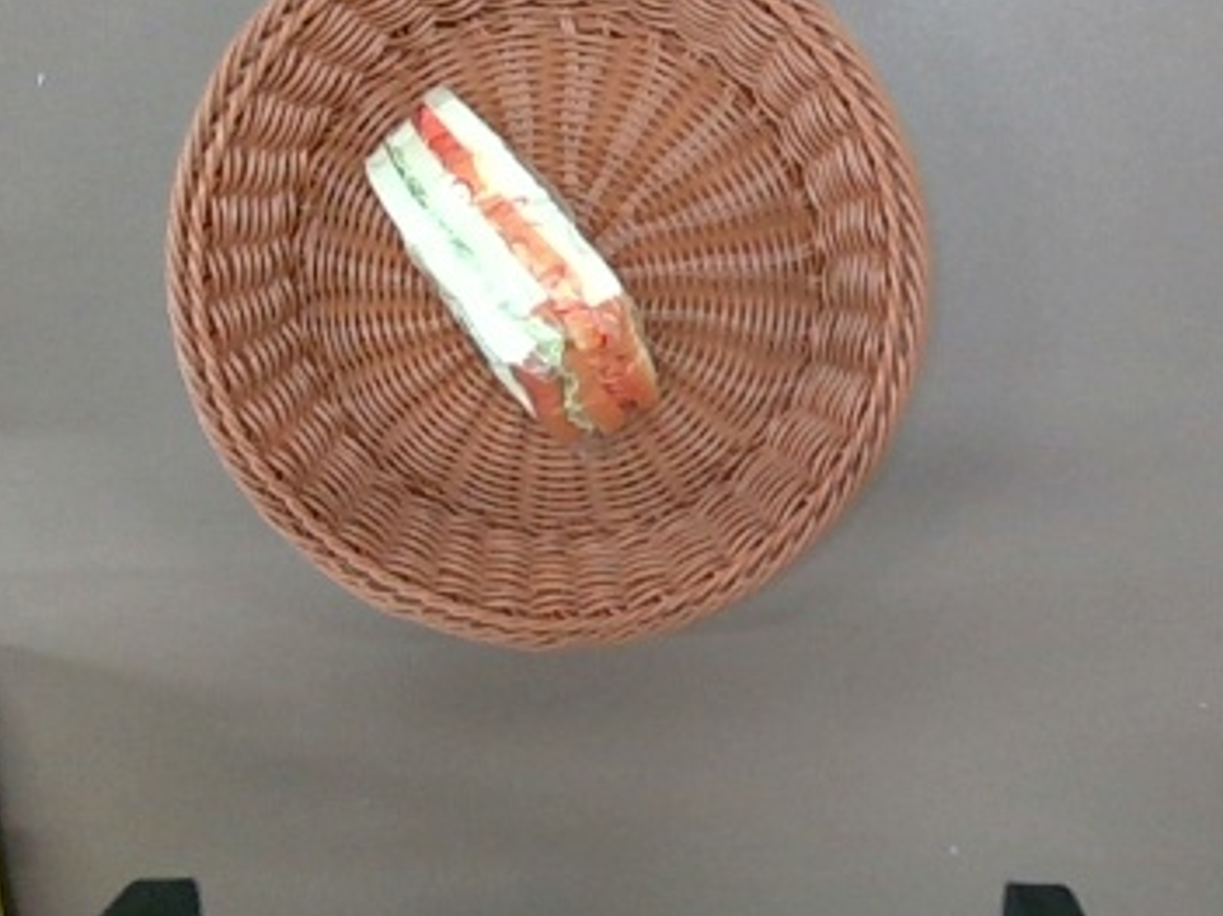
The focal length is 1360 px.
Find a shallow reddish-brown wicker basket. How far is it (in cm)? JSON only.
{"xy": [691, 102], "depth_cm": 54.9}
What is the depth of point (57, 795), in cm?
62.9
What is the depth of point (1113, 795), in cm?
63.1
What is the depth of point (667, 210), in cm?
55.8
